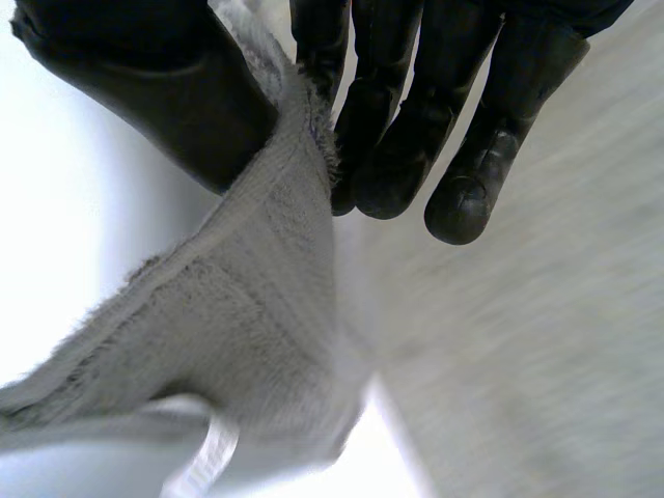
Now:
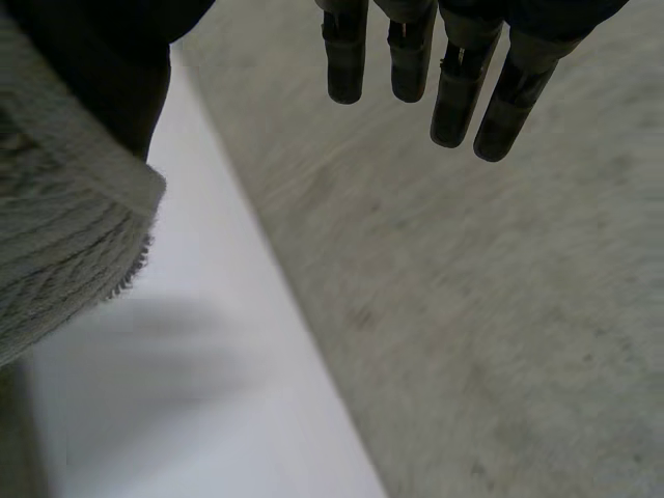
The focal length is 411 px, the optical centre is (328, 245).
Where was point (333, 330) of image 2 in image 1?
[387, 359]
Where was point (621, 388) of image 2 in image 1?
out of view
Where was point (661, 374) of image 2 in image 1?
out of view
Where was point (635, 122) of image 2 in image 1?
out of view
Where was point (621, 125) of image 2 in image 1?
out of view
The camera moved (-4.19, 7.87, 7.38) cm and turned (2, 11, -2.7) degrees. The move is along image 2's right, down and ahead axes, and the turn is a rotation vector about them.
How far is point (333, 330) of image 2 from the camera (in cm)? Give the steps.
Same point in image 1: (387, 359)
Lens distortion: small
Corrected for the turn = (387, 359) rotated by (-2, -11, 2.7) degrees = (302, 374)
Shift in y = 374 − 330 = 44 px
Pixels from centre = 374 − 245 = 129 px
Depth = (focal length × move down − pixels from centre × move ahead) / shift = (411 × 7.87 − 129 × 7.38) / 44 = (3234.57 − 952.02) / 44 = 2282.55 / 44 = 51.9 cm
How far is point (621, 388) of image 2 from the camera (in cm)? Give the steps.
Same point in image 1: out of view, so can't triangulate
Depth by eye ≈ 40.0 cm
